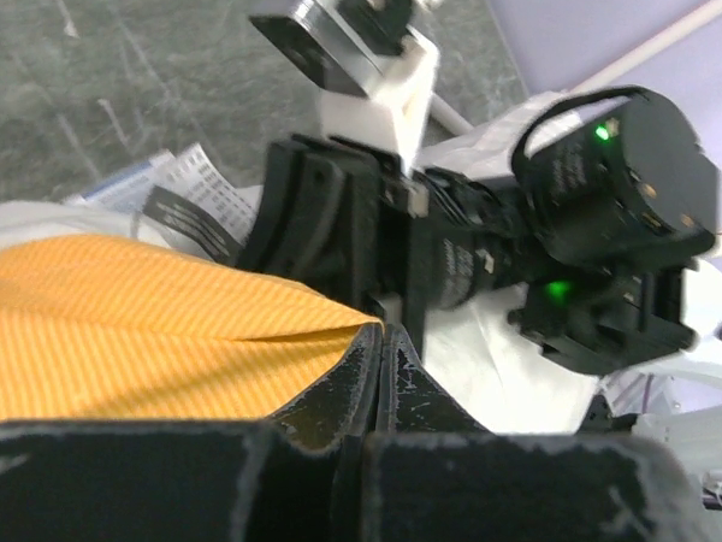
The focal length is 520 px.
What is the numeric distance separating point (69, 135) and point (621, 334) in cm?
47.8

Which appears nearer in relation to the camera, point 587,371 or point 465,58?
point 587,371

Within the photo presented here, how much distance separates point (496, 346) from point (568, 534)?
0.273 meters

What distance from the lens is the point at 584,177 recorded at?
187mm

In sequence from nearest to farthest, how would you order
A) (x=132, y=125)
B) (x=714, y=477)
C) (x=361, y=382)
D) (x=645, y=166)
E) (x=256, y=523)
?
1. (x=256, y=523)
2. (x=361, y=382)
3. (x=645, y=166)
4. (x=132, y=125)
5. (x=714, y=477)

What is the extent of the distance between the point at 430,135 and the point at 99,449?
70.0cm

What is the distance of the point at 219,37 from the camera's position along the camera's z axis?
1.892 feet

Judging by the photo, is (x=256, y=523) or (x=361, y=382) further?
(x=361, y=382)

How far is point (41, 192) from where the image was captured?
464 mm

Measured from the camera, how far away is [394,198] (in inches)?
7.04

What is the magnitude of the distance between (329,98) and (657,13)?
0.708 m

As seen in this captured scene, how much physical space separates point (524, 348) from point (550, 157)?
141 millimetres

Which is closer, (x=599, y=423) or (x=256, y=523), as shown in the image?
(x=256, y=523)

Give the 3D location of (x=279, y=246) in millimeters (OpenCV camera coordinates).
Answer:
(-29, -9, 192)

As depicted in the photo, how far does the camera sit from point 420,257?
185 millimetres

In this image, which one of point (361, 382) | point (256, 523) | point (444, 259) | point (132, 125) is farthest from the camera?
point (132, 125)

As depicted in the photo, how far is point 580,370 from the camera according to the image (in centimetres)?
26.8

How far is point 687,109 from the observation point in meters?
0.689

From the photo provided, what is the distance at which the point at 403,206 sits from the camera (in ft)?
0.575

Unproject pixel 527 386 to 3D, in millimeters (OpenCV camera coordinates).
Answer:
(101, 70, 306)

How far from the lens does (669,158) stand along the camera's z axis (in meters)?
0.179

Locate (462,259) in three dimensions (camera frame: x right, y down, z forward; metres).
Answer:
(0.042, -0.005, 0.210)

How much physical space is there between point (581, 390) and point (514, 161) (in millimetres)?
193
